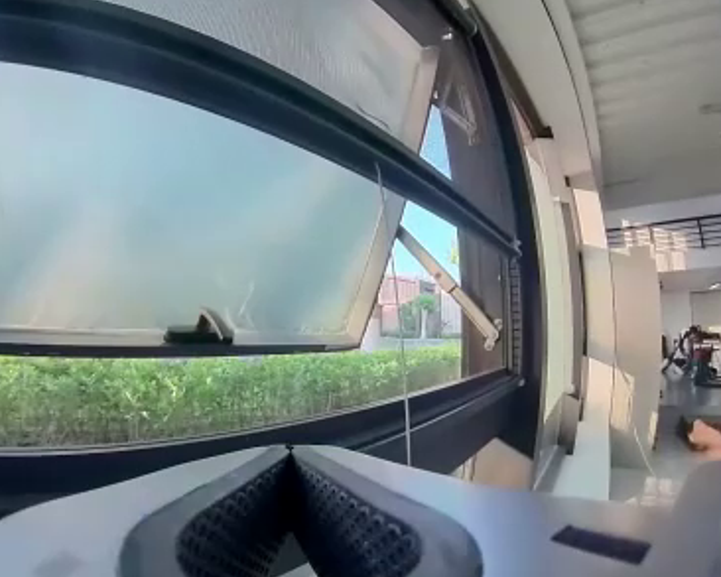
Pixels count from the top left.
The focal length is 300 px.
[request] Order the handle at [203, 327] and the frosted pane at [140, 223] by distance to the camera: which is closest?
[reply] the frosted pane
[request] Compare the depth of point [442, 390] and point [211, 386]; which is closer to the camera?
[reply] point [442, 390]
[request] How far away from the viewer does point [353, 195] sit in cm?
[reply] 62cm
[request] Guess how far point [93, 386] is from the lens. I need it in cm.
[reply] 70cm
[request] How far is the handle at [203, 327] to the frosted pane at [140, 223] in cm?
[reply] 19cm
